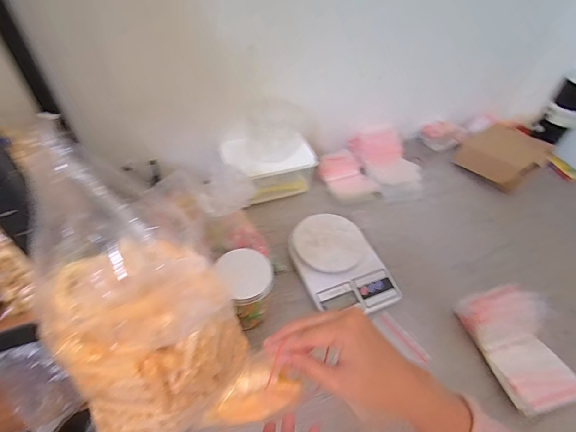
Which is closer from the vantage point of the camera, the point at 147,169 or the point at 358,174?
the point at 147,169

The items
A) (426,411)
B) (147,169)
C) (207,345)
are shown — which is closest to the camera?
(426,411)

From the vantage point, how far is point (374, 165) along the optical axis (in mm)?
830

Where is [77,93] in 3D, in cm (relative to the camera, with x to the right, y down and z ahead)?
(-36.5, -21.1, 59.3)

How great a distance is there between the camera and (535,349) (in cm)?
53.7

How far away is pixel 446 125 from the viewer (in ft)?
3.08

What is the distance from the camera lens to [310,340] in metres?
0.28

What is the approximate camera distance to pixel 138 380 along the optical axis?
12.77 inches

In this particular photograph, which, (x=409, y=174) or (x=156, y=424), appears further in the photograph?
(x=409, y=174)

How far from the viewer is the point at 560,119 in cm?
84.9

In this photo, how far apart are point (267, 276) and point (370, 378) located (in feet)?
0.90

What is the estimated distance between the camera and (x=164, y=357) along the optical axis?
1.096 ft

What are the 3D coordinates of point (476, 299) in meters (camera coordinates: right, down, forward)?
(0.312, 0.139, 0.567)

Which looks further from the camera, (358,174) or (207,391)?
(358,174)

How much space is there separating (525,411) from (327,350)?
41.5cm

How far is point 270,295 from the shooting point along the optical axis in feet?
2.00

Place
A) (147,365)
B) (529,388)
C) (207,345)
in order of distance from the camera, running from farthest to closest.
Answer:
1. (529,388)
2. (207,345)
3. (147,365)

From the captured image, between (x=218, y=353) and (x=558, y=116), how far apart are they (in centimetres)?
96.1

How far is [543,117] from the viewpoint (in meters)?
0.87

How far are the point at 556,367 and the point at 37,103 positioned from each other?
90.9 cm

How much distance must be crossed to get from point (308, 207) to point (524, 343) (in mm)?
490

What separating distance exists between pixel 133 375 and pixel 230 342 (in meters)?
0.13

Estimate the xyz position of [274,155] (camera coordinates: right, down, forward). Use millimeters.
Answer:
(-28, -130, 732)
